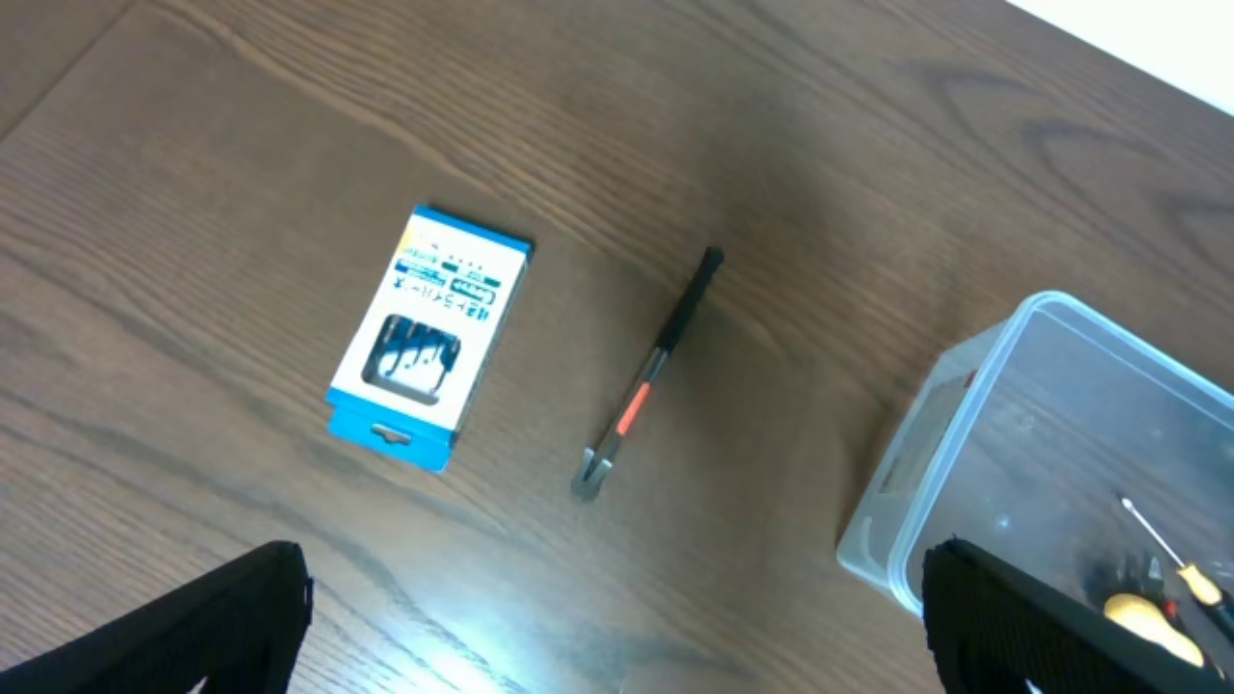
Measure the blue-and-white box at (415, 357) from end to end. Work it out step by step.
Real span ≈ 15.0 cm
Edges: (378, 450), (471, 223)
Span in the image = √((471 − 378)² + (450 − 223)²) = 245 px
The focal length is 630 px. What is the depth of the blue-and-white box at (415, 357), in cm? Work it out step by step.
Distance from the camera = focal length × real span ÷ span in the image = 630 × 15.0 ÷ 245 = 38.6 cm
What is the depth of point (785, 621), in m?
0.37
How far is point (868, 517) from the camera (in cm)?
37.3
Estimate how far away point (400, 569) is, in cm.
36.6
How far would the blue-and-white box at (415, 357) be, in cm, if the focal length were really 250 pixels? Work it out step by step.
Distance from the camera = focal length × real span ÷ span in the image = 250 × 15.0 ÷ 245 = 15.3 cm
